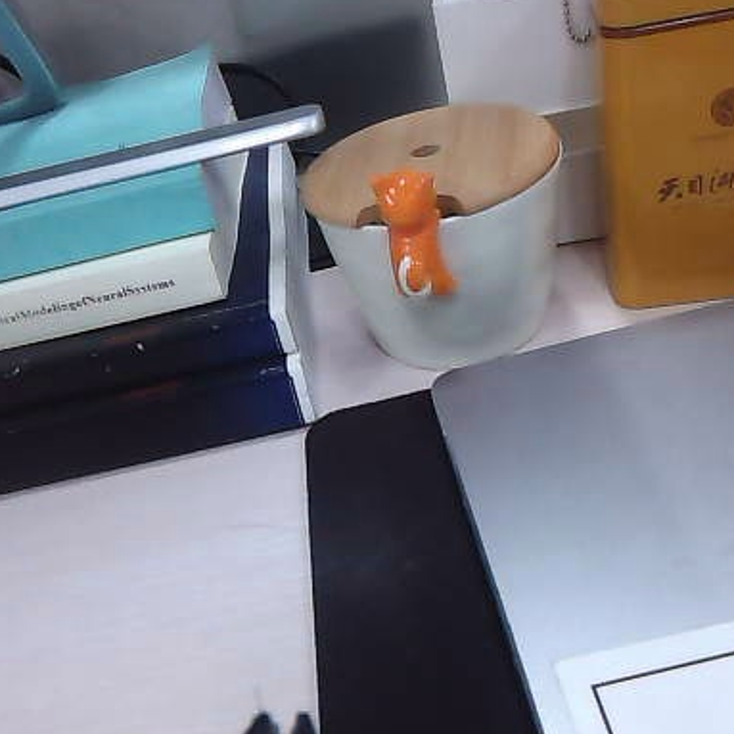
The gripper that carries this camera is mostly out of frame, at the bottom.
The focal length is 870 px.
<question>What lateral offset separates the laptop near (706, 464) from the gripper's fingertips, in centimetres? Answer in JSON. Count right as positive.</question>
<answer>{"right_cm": 10.6}</answer>
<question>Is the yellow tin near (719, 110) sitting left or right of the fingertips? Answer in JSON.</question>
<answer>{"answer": "right"}</answer>
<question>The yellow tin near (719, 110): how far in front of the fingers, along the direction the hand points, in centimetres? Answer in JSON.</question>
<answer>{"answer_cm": 26.5}</answer>
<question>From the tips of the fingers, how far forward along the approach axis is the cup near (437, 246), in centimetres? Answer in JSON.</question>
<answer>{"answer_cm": 22.9}</answer>
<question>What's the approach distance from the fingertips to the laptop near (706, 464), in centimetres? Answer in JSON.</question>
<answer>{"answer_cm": 15.0}</answer>
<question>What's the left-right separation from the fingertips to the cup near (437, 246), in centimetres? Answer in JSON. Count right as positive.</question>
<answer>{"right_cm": 2.8}</answer>
